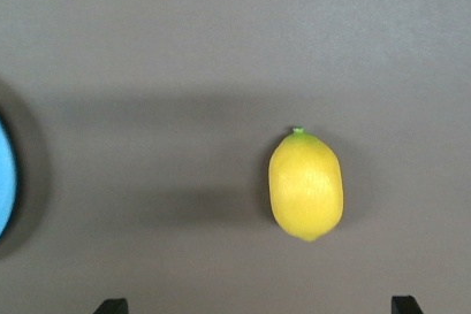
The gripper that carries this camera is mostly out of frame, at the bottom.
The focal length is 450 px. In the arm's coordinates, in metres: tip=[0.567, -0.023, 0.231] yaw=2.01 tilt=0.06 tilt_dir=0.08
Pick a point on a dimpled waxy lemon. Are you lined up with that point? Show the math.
Dimpled waxy lemon: at (306, 196)
Spot straight below the gripper: (279, 177)
Gap right in the image ≈ 0.021 m
Gap up in the image ≈ -0.012 m
Image right, in the arm's axes = (cos(yaw), sin(yaw)) = (cos(2.01), sin(2.01)) = (-0.425, 0.905)
Image up, in the arm's axes = (-sin(yaw), cos(yaw)) = (-0.905, -0.425)
Move = gap right × image right + gap up × image up = 0.021 × (-0.425, 0.905) + (-0.012) × (-0.905, -0.425) = (0.002, 0.024) m
New position = tip + move = (0.567, -0.023) + (0.002, 0.024) = (0.569, 0.001) m
Distance to move = √(0.002² + 0.024²) = 0.024 m
Lined up (within 0.02 m)? 0.024 ≥ 0.02, so no
